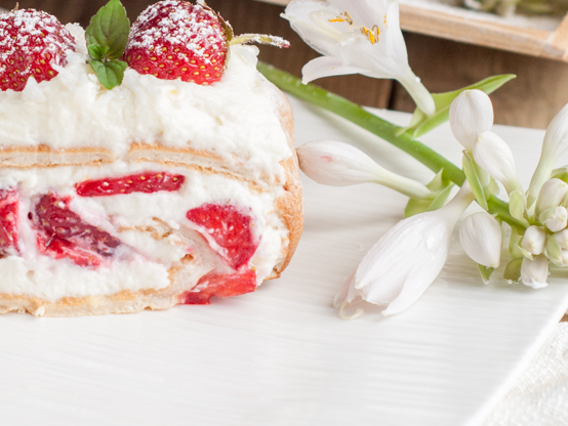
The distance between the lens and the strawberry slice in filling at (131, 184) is 50.2 cm.
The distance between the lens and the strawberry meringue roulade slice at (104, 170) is 50.1 cm.
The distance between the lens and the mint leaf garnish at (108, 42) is 50.7 cm.
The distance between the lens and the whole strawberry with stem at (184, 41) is 50.0 cm.
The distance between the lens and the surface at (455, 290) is 49.6 cm.
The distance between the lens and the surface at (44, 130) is 49.7 cm.
